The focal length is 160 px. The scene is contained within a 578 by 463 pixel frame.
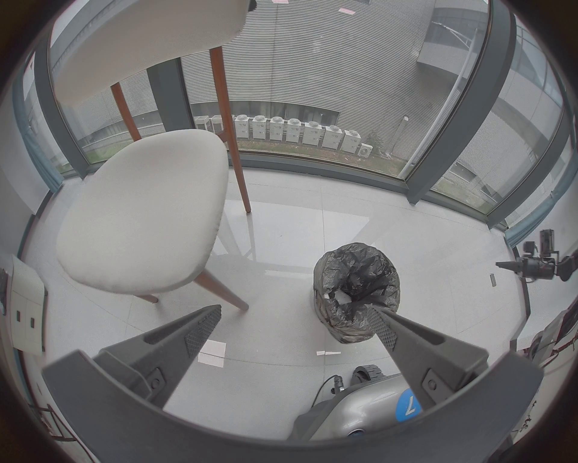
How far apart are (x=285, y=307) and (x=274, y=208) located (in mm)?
425

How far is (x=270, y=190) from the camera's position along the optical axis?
0.770 metres

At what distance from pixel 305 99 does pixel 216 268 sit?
80.3 cm

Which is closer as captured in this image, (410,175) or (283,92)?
(283,92)

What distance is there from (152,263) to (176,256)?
33mm

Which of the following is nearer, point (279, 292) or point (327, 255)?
point (327, 255)

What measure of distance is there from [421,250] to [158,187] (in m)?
1.069

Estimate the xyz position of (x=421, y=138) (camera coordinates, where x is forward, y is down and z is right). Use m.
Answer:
(0.621, -0.510, 0.725)

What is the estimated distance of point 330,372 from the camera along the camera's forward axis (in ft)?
1.372

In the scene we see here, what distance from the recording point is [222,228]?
63.5 centimetres

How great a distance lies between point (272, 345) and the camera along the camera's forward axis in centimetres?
45.4

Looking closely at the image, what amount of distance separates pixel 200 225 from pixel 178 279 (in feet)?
0.219

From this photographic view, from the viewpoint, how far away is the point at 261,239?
635mm

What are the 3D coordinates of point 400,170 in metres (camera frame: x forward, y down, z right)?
(0.833, -0.383, 0.712)

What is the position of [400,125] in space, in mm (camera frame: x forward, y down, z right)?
(592, -532, 561)

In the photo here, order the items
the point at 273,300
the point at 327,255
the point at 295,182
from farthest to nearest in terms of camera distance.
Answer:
the point at 295,182, the point at 273,300, the point at 327,255

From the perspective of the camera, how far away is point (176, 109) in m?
0.532

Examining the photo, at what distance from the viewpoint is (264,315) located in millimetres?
502

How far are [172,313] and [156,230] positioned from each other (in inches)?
19.47

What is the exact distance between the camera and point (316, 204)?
2.483 ft

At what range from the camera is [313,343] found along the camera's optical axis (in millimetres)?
468

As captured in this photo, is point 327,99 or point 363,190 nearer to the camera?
point 327,99

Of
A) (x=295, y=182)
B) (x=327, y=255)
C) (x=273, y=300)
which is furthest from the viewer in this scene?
(x=295, y=182)
